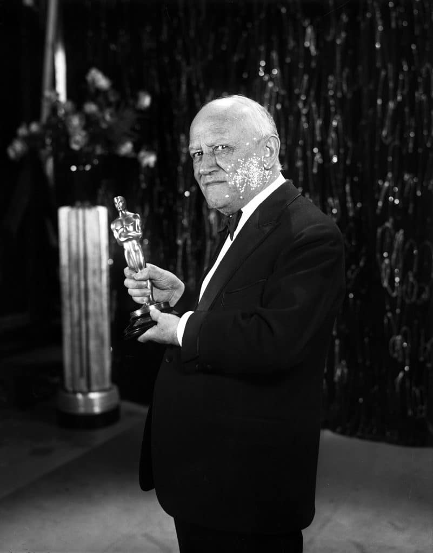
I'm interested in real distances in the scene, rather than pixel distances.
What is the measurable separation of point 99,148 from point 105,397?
1508 mm

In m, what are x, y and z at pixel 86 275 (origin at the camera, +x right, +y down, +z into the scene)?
(-0.78, -0.01, 3.66)

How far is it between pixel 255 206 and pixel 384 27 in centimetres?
236

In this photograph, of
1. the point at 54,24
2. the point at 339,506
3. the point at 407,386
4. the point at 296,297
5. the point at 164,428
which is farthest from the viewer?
the point at 54,24

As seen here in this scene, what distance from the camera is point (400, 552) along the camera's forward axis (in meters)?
2.39

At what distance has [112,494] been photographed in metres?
2.92

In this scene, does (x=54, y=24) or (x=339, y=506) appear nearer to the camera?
(x=339, y=506)

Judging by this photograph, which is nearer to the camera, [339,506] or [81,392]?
[339,506]

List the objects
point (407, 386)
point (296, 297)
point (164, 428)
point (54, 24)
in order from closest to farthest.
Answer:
point (296, 297) < point (164, 428) < point (407, 386) < point (54, 24)

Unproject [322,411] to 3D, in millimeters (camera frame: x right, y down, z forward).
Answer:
(616, 784, 3562)

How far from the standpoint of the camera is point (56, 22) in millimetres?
4332

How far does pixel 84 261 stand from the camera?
3.65 meters

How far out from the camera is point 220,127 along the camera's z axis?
4.45 feet

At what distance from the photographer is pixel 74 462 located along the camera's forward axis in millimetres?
3289

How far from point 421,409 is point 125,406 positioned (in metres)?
1.92

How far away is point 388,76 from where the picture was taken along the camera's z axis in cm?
330

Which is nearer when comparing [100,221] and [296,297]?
[296,297]

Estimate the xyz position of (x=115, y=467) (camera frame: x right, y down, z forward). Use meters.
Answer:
(-0.53, 1.01, 3.21)

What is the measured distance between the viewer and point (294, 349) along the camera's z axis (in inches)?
49.1

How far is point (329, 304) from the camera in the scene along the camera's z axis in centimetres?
129

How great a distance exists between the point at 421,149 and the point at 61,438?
2609mm

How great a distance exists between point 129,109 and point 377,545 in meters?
2.64

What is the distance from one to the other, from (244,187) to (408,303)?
2.21m
